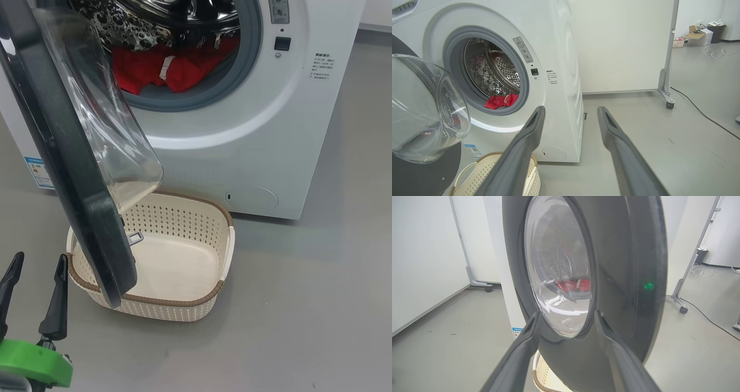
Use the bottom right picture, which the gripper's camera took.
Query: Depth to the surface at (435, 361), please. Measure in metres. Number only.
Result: 0.426
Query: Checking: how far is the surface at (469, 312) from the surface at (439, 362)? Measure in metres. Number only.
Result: 0.261
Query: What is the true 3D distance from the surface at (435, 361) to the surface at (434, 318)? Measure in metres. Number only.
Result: 0.239
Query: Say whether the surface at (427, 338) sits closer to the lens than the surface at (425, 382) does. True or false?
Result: False.
